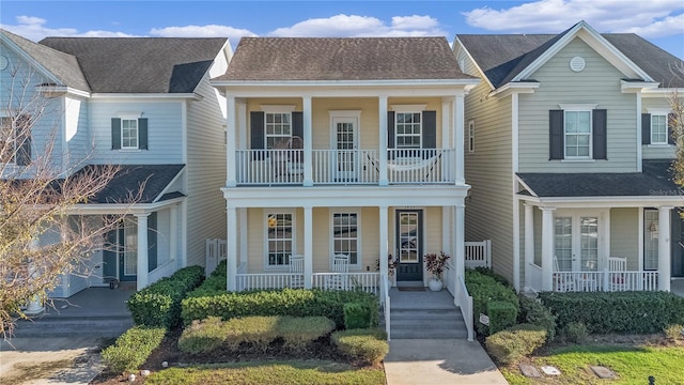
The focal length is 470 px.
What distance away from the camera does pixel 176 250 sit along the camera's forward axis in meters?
15.3

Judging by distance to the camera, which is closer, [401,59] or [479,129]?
[401,59]

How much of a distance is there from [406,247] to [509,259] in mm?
3176

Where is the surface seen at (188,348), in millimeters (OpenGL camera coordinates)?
(-3365, -3412, -10359)

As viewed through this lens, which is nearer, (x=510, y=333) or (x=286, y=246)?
(x=510, y=333)

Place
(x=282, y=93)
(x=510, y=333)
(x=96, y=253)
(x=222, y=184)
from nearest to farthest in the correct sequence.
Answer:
(x=510, y=333) < (x=282, y=93) < (x=96, y=253) < (x=222, y=184)

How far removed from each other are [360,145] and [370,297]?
5.00 metres

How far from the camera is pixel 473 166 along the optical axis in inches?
691

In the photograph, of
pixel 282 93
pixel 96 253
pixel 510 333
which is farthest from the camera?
pixel 96 253

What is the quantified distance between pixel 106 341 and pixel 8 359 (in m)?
1.98

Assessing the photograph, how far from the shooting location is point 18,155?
45.0ft

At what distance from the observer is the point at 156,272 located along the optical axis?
13.6 m

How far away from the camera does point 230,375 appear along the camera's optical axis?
9.46 meters

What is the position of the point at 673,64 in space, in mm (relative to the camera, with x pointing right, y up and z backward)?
(11323, 4358, -16109)

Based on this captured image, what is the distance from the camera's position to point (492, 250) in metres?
16.0

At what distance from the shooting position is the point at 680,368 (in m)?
9.57

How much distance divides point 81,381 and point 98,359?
104 centimetres

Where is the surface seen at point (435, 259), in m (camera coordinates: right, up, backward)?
(2.79, -1.99, -14.06)

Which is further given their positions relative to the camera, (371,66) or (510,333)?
(371,66)

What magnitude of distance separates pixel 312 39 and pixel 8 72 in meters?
9.20

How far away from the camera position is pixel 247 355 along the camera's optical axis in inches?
418

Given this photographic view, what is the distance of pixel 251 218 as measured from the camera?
1450 cm

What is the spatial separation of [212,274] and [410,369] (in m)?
7.25
